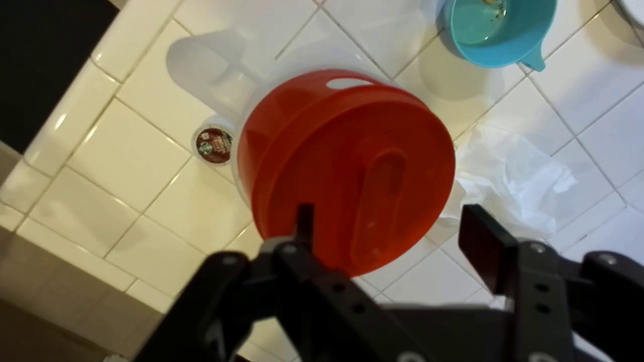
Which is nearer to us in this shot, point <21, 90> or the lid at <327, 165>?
the lid at <327, 165>
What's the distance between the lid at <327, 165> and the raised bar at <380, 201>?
roughly 3.6 cm
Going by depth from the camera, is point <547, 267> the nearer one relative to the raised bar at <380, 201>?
yes
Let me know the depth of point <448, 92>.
roughly 42.8 cm
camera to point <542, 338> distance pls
roughly 7.5 cm
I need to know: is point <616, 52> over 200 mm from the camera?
yes
